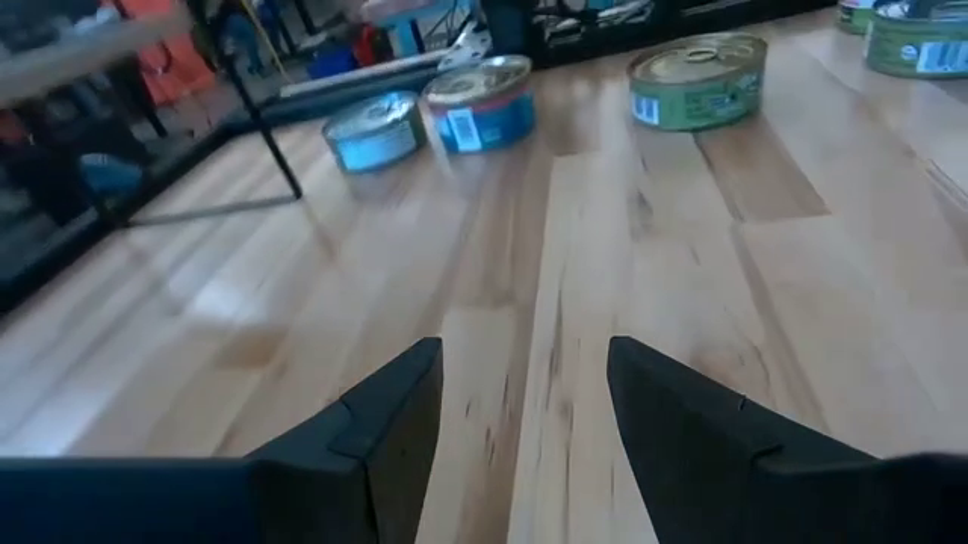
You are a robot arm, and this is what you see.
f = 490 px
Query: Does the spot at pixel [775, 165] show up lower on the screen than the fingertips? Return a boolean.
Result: false
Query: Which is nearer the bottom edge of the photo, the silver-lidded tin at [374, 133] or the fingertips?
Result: the fingertips
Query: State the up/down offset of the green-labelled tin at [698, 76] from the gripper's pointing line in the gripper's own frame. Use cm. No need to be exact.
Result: 7 cm up
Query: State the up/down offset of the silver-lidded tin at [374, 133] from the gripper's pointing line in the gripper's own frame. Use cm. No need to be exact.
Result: 3 cm up
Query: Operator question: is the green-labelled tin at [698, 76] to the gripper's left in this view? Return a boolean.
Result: false
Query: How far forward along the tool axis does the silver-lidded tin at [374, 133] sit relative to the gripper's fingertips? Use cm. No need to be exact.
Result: 30 cm
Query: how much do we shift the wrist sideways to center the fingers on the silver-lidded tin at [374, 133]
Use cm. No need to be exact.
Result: 10 cm left
